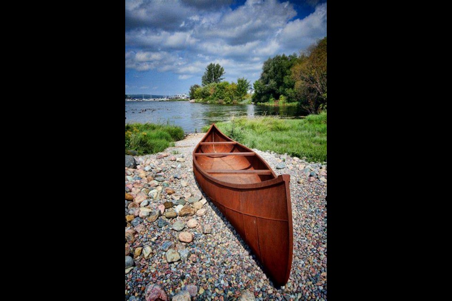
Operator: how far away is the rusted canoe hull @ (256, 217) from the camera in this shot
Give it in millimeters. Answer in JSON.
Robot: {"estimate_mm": 2444}
